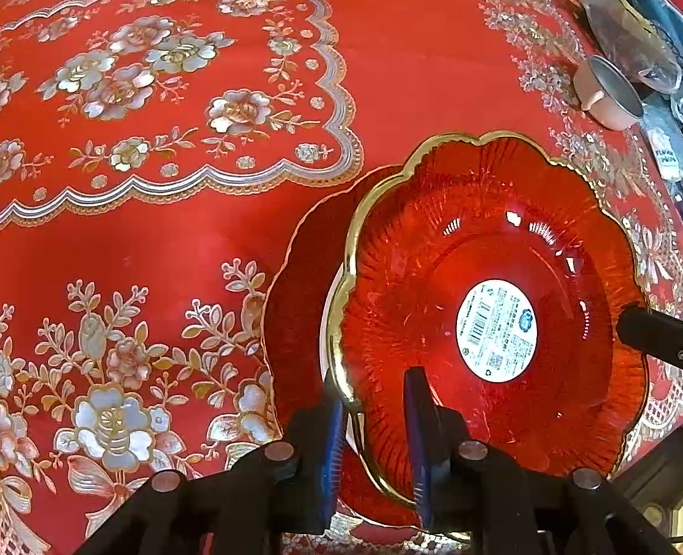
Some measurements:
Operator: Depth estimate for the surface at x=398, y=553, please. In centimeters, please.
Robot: 18.6
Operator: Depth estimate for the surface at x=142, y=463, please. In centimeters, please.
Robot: 17.3
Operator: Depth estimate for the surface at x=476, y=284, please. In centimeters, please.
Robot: 14.9
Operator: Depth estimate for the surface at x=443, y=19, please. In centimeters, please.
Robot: 34.0
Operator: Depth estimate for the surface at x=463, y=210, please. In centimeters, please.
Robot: 14.6
